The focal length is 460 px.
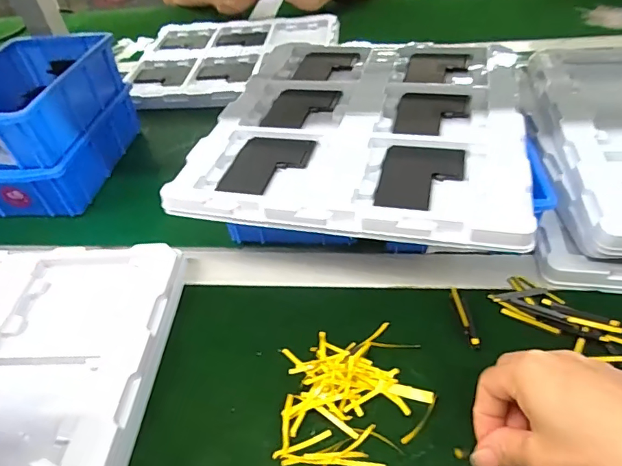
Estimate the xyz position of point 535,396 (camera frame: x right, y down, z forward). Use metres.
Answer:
(0.112, 0.081, 0.229)

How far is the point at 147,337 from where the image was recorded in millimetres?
337

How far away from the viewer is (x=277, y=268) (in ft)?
1.359

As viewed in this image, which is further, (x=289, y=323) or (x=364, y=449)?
(x=289, y=323)

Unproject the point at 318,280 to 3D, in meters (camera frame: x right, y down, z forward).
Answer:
(0.006, 0.041, 0.395)

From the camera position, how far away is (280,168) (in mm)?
396

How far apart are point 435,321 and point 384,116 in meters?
0.199

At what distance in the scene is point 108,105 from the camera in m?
0.534

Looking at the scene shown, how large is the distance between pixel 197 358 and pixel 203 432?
57 mm

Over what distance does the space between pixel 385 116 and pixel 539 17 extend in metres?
0.688

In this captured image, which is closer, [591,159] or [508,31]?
[591,159]

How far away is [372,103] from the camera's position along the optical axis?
0.450 m

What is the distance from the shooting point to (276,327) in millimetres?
359

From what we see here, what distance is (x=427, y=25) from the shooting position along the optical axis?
37.11 inches

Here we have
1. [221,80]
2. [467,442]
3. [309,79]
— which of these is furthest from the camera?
[221,80]

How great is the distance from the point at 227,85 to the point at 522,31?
0.630 m

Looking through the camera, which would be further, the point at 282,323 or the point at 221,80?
the point at 221,80

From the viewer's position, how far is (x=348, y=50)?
56.3 centimetres

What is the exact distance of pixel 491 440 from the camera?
0.874ft

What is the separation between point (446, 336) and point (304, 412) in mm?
117

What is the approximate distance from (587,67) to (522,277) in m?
0.306

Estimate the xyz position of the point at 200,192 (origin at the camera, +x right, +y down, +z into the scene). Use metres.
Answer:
(-0.089, -0.033, 0.369)

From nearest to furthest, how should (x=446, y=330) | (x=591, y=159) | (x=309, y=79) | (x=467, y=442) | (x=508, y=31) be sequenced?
1. (x=467, y=442)
2. (x=446, y=330)
3. (x=591, y=159)
4. (x=309, y=79)
5. (x=508, y=31)
